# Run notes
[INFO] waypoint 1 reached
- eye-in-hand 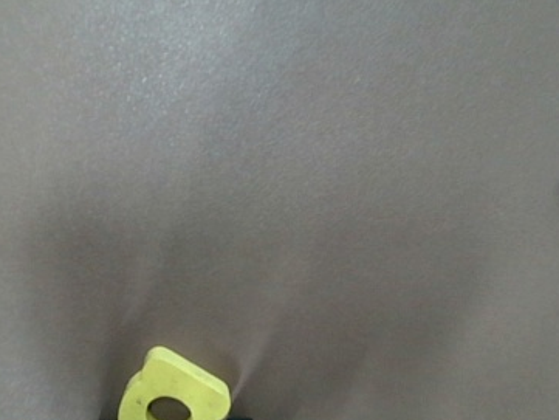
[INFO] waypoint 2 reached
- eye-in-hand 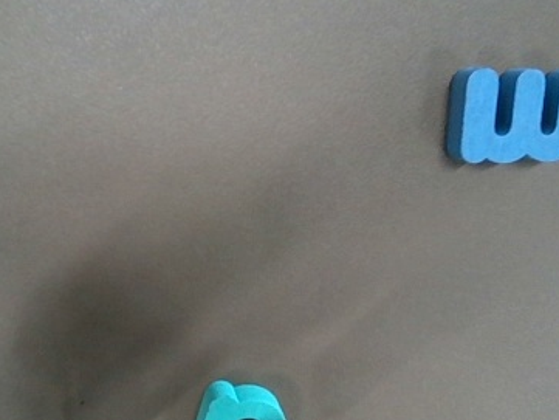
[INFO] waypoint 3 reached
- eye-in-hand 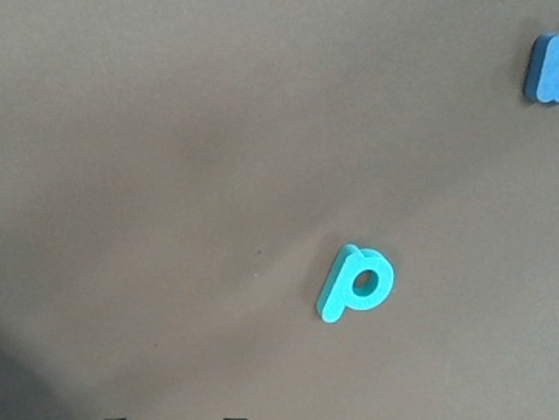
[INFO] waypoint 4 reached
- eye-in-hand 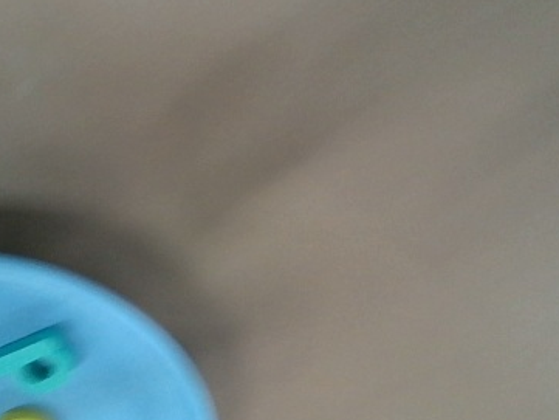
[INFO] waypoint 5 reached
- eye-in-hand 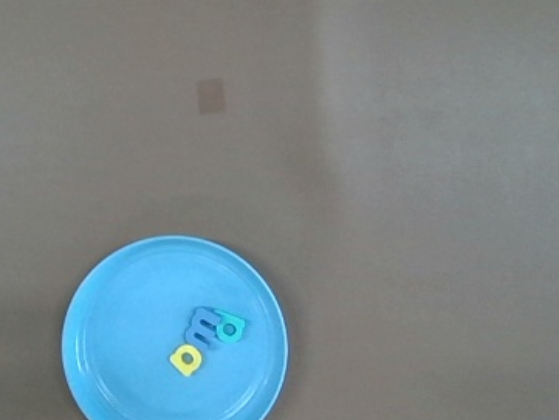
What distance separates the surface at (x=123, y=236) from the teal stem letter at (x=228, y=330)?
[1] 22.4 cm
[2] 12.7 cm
2
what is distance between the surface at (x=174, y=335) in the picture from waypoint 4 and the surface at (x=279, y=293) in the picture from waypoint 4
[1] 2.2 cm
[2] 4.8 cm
2
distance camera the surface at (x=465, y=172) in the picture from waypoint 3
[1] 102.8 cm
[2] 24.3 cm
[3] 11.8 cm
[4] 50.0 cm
2
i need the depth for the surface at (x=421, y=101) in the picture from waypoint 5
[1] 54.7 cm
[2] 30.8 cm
1
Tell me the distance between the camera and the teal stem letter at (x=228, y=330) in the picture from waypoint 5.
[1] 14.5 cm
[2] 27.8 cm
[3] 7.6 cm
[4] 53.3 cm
4
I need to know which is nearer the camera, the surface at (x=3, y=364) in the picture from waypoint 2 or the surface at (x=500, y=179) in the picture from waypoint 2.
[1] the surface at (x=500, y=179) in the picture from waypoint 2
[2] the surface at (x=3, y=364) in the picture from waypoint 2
2
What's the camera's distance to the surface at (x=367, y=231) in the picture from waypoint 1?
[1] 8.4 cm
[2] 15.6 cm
2
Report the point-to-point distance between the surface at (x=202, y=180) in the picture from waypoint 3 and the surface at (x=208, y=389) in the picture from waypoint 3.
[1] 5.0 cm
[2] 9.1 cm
2
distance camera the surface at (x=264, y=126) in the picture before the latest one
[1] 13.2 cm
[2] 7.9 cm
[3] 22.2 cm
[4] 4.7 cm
3
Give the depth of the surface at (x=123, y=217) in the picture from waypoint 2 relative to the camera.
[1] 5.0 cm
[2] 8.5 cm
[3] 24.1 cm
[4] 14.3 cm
4
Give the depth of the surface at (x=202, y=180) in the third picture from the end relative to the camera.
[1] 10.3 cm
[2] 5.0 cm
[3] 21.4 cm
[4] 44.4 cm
3
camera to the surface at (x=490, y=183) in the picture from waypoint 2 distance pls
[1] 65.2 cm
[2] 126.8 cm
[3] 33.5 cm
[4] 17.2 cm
4
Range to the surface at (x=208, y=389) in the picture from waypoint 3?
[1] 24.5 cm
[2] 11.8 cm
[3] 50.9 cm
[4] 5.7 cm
1
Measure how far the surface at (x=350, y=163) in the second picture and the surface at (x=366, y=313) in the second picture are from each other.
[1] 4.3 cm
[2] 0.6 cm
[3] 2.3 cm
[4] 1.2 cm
1
